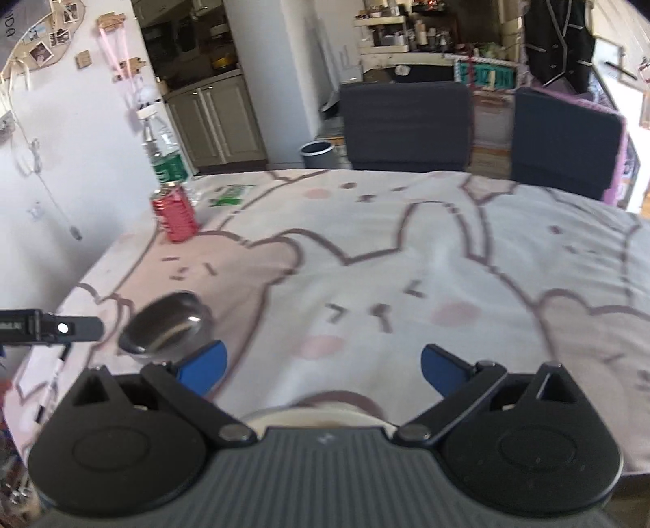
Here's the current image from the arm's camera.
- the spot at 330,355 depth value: 0.28 m
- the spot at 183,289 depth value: 0.39 m
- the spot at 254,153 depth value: 2.33 m
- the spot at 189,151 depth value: 2.51 m
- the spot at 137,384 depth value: 0.08 m
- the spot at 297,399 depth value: 0.26 m
